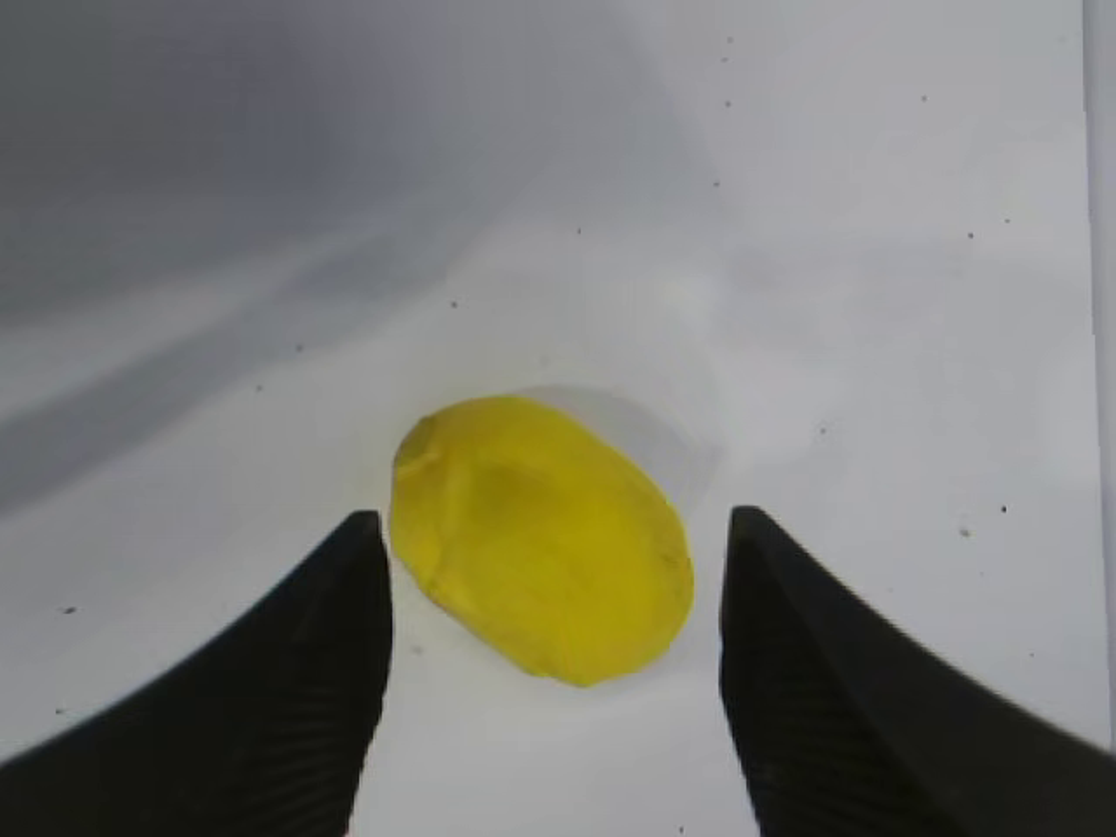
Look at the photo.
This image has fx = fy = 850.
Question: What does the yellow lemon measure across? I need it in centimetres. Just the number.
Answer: 4.8

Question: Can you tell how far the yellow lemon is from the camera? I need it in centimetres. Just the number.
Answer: 16.4

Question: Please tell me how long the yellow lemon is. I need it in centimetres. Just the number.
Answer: 6.8

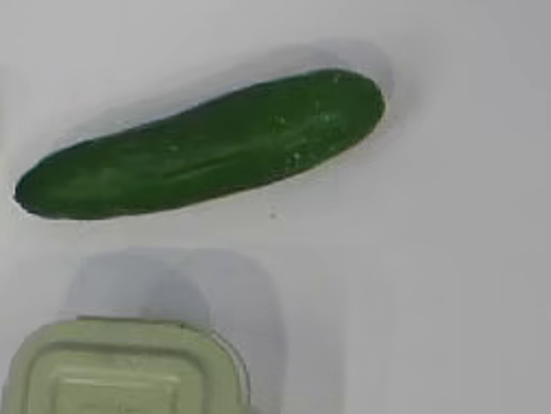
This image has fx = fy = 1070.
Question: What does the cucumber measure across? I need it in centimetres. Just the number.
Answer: 4.2

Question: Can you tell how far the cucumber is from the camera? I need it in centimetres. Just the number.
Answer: 47.9

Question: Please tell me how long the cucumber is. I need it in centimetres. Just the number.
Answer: 17.3

